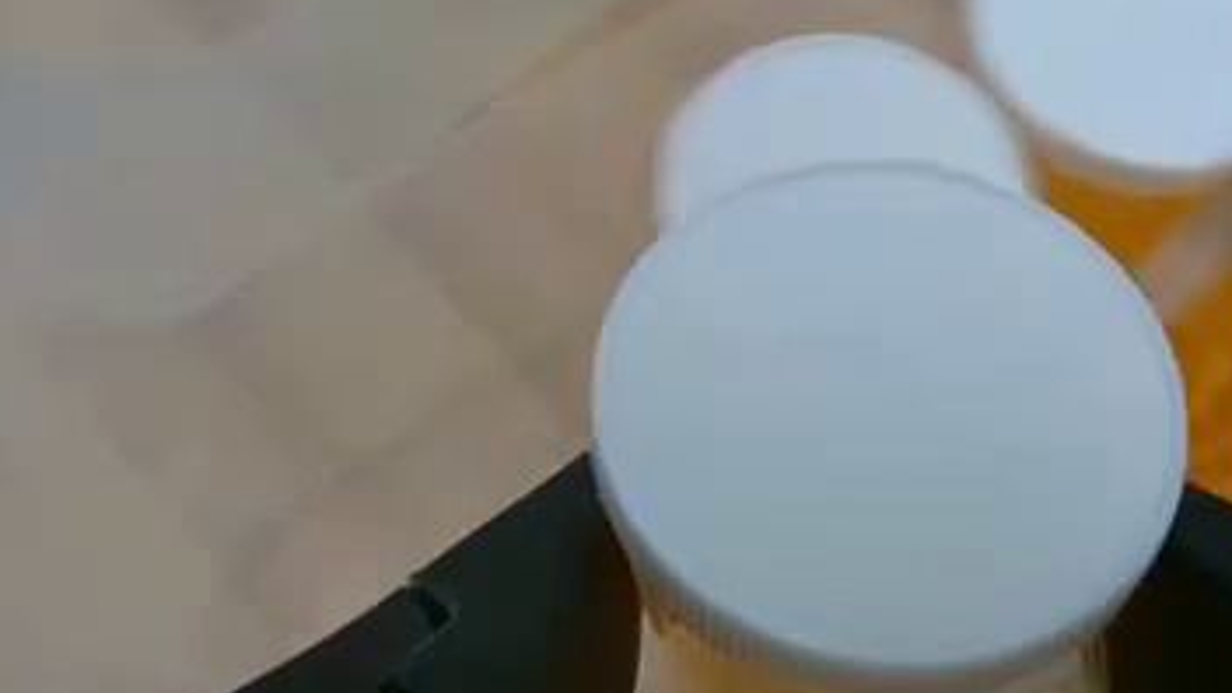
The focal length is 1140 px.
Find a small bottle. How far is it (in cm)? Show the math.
Pixel: (827, 96)
Edges: (664, 138), (995, 105)
Size in pixels = √((995 - 664)² + (138 - 105)²) = 333 px
Actual size ≈ 4.2 cm
Depth = focal length · actual size / size in pixels = 1140 · 4.2 / 333 = 14.4 cm
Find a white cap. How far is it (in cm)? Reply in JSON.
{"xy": [890, 386], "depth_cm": 8.3}
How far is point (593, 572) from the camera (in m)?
0.082
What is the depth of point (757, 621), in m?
0.074
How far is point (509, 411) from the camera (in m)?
0.194
